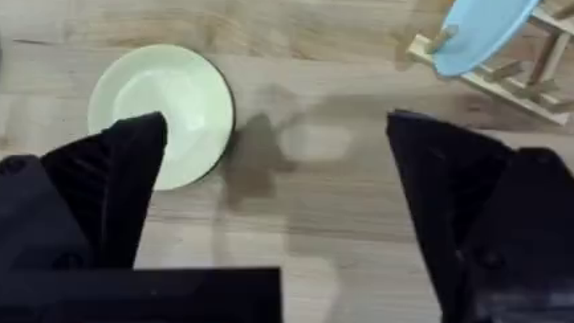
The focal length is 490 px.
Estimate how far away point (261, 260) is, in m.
0.373
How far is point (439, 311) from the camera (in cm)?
36.2
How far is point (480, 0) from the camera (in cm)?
34.1
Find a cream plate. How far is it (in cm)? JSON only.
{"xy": [159, 78], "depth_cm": 39.1}
